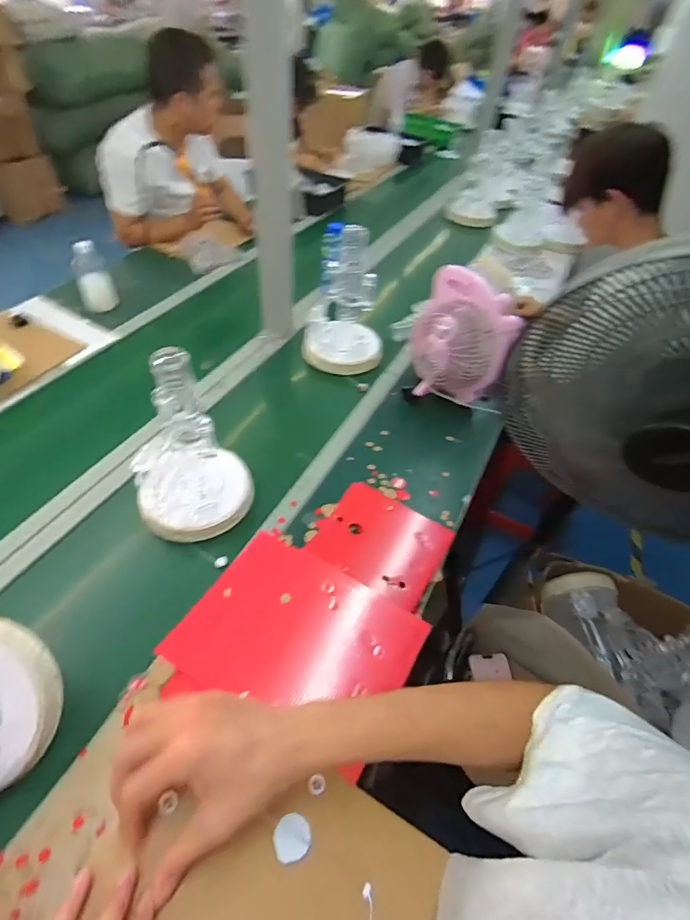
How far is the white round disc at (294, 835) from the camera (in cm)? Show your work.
Edges: (293, 812), (292, 864)
Physical size ≈ 3.8 cm
Apparent size = √((293 - 292)² + (864 - 812)²) = 52 px
Focal length ≈ 450 px
Distance = focal length × physical size / apparent size = 450 × 3.8 / 52 = 32.9 cm
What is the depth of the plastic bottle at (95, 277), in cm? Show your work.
Edges: (80, 240), (104, 313)
Physical size ≈ 22.0 cm
Apparent size = √((104 - 80)² + (313 - 240)²) = 77 px
Distance = focal length × physical size / apparent size = 450 × 22.0 / 77 = 128.6 cm
